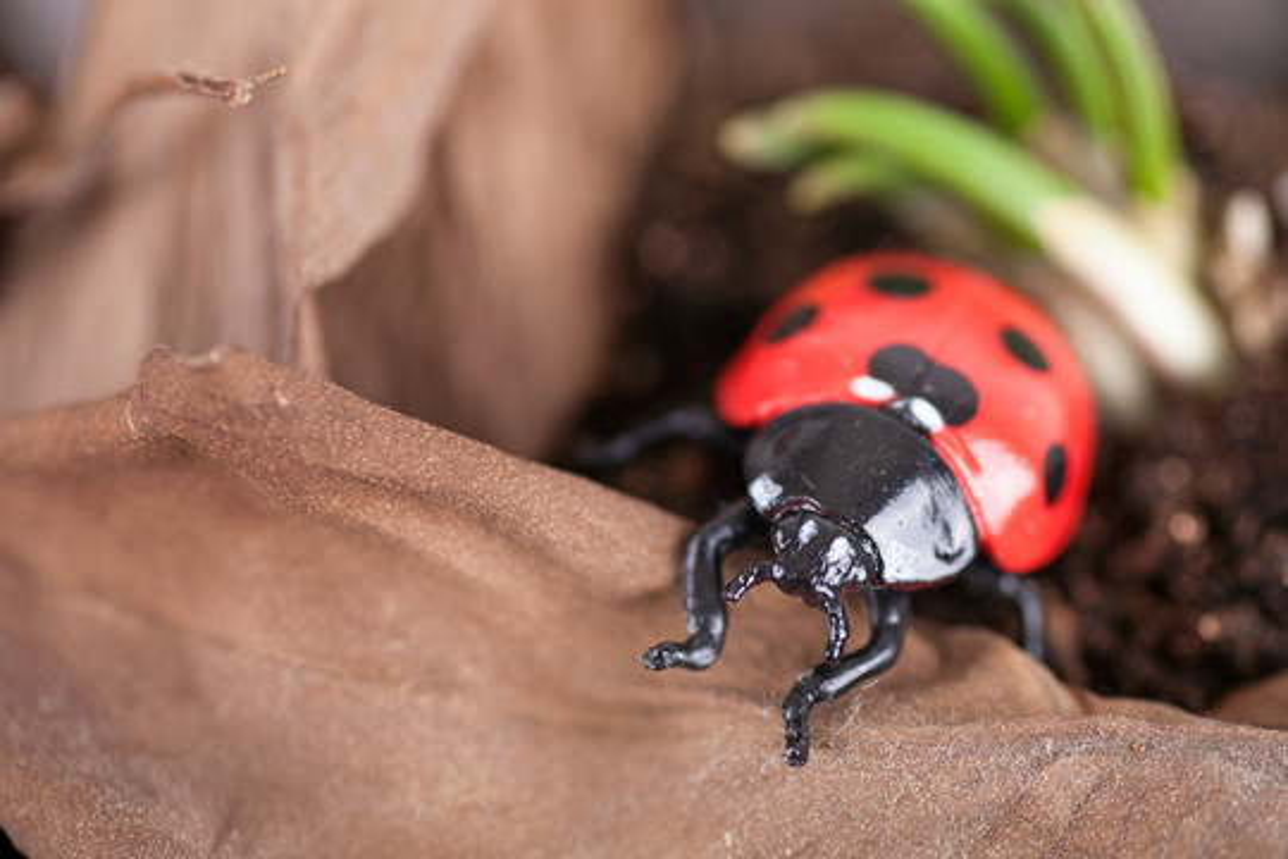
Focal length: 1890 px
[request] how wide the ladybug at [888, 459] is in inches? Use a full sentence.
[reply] To grasp the ladybug at [888, 459], the gripper must open about 1.3 in.
